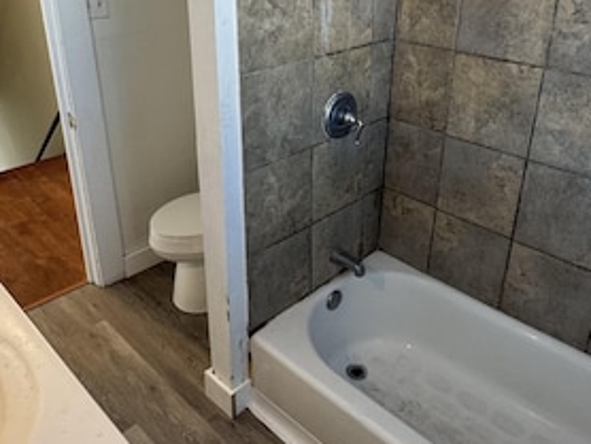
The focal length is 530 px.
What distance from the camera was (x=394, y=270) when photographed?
6.72 ft

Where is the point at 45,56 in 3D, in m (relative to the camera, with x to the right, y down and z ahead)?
(-1.71, -1.15, 3.49)

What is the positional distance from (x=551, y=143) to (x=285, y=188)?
800 mm

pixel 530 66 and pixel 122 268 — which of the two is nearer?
pixel 530 66

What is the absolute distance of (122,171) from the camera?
227 centimetres

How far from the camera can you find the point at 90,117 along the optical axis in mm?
2053

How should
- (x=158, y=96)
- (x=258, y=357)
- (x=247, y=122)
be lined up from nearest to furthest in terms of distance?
(x=247, y=122)
(x=258, y=357)
(x=158, y=96)

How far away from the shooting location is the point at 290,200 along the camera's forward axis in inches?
65.4

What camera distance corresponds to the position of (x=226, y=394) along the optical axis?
6.04 ft

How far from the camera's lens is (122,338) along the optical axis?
2.17 m

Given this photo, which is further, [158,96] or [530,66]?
[158,96]

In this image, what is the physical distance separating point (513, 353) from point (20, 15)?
366cm

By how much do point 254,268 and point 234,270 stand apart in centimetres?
9

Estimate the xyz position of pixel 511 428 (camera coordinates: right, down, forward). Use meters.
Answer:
(0.70, 0.65, 1.82)

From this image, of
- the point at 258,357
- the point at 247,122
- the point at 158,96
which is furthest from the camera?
the point at 158,96

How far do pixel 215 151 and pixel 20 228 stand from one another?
1.97 metres

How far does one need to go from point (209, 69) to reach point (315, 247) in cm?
78

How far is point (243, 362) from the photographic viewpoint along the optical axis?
1.82 m

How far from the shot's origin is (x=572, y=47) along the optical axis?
1.38 metres

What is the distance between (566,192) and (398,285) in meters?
0.71

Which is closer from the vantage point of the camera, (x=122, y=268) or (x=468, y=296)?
(x=468, y=296)

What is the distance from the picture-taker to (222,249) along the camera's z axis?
1.56m

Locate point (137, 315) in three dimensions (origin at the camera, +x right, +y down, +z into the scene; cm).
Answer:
(-66, 37, 228)
